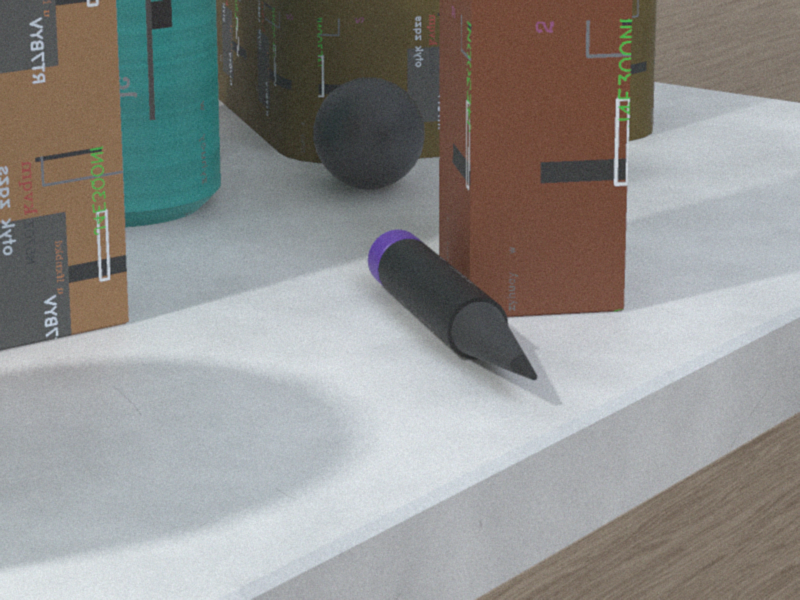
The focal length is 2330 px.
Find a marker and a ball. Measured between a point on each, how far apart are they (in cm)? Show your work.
Marker: pixel (446, 301), depth ~ 54.9 cm
Ball: pixel (369, 133), depth ~ 68.1 cm
Gap across the image ~ 5.3 cm
Depth gap = 68.1 - 54.9 = 13.2 cm
Straight-line distance = sqrt(gap across the image**2 + depth gap**2) = sqrt(5.3**2 + 13.2**2) = 14.2 cm
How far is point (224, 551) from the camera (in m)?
0.441
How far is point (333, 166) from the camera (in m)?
0.690
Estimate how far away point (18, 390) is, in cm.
52.9
